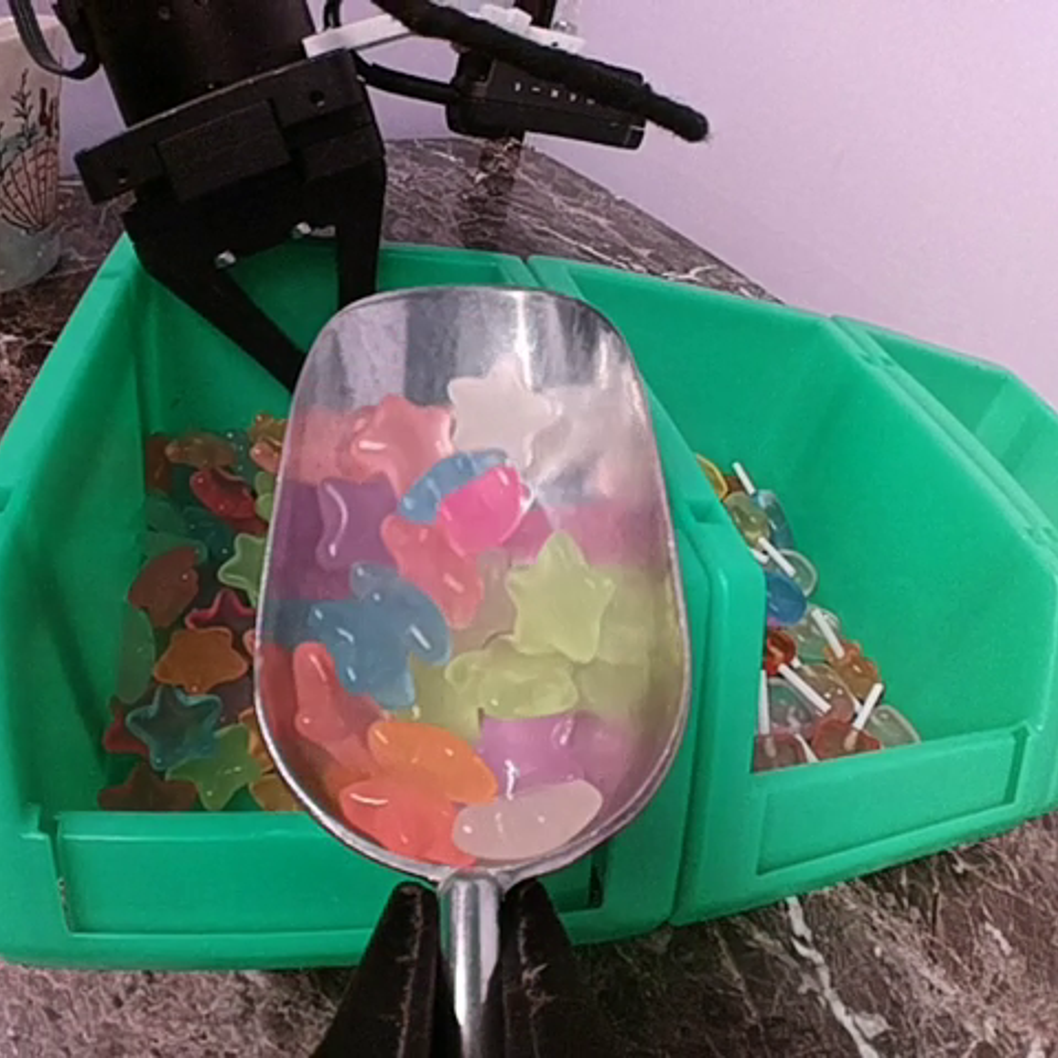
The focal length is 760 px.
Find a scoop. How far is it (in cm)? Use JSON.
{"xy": [472, 655], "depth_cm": 10.1}
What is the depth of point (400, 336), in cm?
12.7
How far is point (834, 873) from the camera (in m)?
0.134
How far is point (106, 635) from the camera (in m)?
0.155
